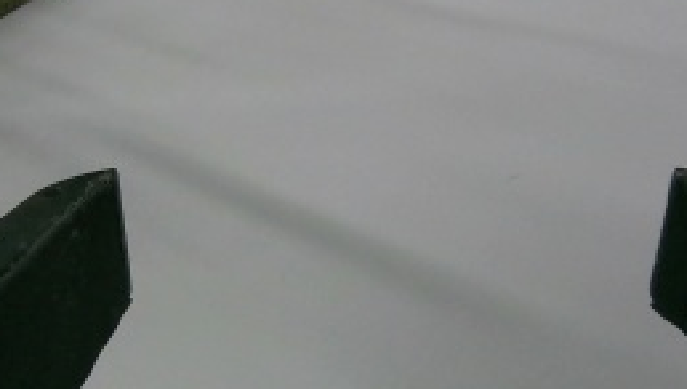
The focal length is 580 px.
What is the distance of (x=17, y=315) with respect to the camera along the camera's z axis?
0.216ft

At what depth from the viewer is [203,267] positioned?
25.5 centimetres

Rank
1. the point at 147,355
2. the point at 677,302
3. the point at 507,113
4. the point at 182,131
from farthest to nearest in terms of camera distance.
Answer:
the point at 182,131 > the point at 507,113 > the point at 147,355 > the point at 677,302

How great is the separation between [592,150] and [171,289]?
20.0 centimetres

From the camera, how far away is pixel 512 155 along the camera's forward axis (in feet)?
0.90

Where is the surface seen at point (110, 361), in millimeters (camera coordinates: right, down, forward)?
(-92, 65, 231)

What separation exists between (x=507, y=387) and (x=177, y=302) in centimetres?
13.4

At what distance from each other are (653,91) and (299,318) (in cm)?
20.8

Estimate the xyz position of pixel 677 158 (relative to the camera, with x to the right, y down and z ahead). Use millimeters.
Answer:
(149, -16, 259)

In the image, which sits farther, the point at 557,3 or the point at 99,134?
the point at 557,3

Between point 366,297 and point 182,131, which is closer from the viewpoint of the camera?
point 366,297

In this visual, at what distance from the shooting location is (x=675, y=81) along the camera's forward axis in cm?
29.1

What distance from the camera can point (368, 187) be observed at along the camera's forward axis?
27.3 centimetres

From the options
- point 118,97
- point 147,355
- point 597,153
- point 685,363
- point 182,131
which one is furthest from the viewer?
point 118,97

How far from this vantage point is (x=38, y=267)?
69 mm

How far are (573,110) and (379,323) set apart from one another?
15.0cm

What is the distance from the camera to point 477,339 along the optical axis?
0.22 m

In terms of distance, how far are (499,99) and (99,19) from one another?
0.976 ft

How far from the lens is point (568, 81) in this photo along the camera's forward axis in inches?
11.91

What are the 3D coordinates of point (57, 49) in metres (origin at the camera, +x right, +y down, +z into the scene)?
(-0.201, -0.102, 0.396)

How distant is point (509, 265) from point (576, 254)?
27 mm

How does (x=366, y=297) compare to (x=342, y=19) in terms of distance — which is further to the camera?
(x=342, y=19)

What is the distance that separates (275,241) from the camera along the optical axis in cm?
25.9
